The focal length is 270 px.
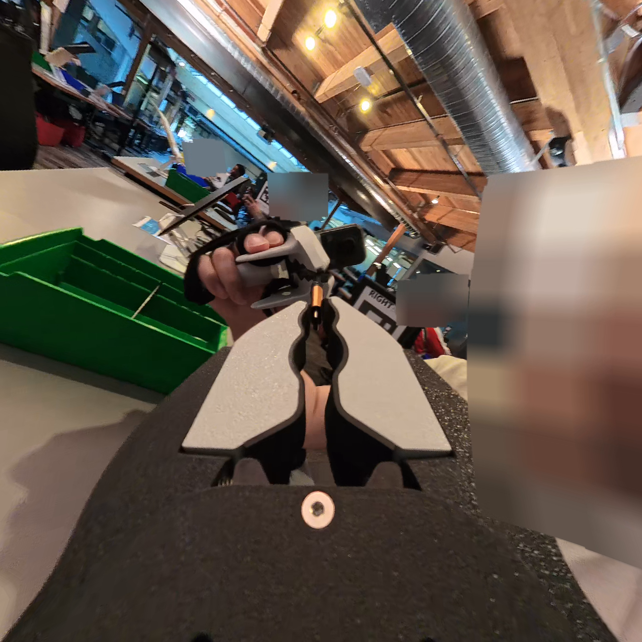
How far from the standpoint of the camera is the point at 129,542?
0.045 m

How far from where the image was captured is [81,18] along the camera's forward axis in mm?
4445

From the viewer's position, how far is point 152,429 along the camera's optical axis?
7.1cm

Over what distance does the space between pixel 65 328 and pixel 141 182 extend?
1646 millimetres

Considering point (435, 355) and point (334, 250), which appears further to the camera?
point (435, 355)

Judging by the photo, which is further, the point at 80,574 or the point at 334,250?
the point at 334,250

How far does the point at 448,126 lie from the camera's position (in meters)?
3.517

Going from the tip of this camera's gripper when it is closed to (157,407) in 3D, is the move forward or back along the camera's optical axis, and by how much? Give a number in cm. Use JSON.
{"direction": "back", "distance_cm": 7.1}

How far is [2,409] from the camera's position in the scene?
0.265 metres

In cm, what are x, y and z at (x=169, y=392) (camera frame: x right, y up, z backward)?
(-4.3, -2.0, -7.7)

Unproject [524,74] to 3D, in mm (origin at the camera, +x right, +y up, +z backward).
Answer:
(1936, 2347, -2567)

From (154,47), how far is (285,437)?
7.061 meters

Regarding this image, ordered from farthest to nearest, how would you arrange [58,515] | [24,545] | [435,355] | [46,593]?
[435,355] → [58,515] → [24,545] → [46,593]

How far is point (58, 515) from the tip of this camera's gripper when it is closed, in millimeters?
293

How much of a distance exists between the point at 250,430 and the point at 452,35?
9.353 feet

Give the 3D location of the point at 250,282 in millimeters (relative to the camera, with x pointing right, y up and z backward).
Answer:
(-63, 34, -238)

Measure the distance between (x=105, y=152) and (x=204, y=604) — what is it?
21.263 feet

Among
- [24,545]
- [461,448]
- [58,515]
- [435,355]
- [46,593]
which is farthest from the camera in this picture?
[435,355]

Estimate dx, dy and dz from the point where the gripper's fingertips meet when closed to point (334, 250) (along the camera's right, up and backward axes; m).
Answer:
(0.016, 0.071, -0.159)

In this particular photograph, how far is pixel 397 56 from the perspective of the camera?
2.914 metres

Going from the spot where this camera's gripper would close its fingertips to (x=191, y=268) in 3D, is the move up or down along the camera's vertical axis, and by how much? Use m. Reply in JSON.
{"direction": "up", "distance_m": 0.038}

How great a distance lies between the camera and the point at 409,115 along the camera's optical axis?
13.759ft

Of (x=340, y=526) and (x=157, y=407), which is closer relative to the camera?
(x=340, y=526)

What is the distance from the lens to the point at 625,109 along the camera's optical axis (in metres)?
2.128

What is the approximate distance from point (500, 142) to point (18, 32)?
3128mm

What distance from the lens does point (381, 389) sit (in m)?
0.079

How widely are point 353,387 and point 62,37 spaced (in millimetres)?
7453
